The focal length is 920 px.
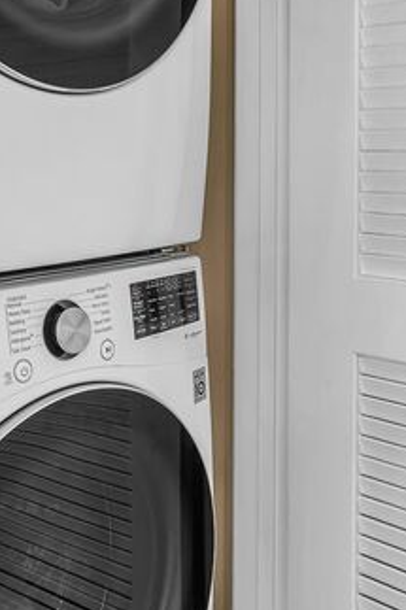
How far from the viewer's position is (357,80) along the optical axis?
51.4 inches

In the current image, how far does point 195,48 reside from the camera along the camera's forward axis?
1.28 meters

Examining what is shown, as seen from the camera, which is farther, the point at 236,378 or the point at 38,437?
the point at 236,378

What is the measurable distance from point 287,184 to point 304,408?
344mm

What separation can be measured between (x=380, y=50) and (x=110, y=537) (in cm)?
76

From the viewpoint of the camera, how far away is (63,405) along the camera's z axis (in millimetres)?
1139

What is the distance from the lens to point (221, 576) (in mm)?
1618

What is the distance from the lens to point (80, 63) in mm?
1092

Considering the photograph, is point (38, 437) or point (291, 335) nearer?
point (38, 437)

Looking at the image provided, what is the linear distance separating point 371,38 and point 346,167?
18 centimetres

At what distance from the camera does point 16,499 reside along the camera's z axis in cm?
110

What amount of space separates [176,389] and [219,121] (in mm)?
486

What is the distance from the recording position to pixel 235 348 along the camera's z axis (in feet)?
4.98

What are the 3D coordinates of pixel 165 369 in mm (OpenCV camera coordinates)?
(-54, 89, 1295)

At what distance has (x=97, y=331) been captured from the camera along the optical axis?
3.89ft

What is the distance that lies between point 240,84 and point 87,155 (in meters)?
0.43

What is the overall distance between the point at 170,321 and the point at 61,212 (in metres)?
0.27

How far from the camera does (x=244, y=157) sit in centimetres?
148

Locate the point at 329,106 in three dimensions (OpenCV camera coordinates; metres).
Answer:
(0.18, -0.29, 1.34)

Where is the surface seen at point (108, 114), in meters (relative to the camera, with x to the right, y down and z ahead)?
(-0.12, -0.24, 1.15)

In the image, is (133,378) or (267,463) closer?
(133,378)
